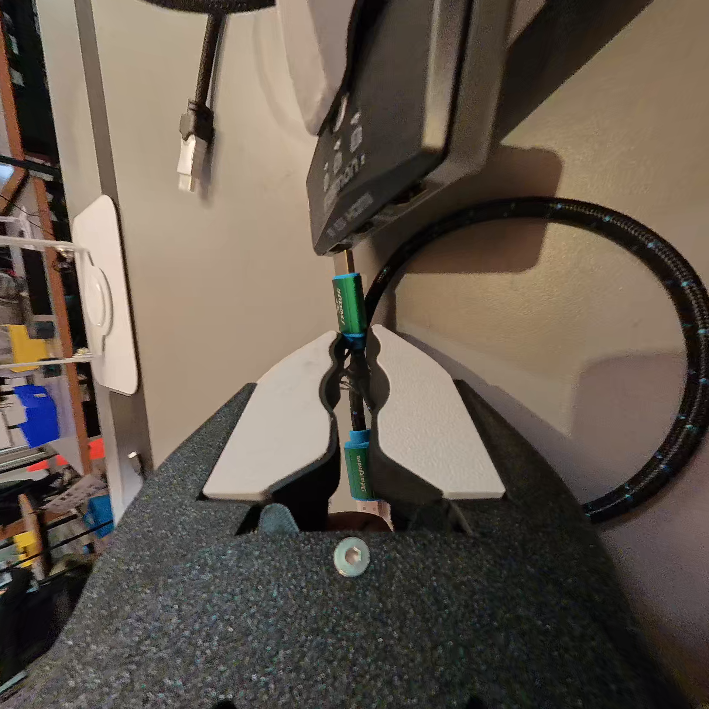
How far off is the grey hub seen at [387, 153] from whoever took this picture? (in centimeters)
6.9 centimeters
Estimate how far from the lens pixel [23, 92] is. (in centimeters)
113.5 centimeters
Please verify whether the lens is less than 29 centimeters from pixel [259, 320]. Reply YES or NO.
YES
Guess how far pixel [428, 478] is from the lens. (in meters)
0.066 meters
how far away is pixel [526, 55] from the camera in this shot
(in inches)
4.1 inches
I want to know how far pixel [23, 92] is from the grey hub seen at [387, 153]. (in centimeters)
191.3 centimeters
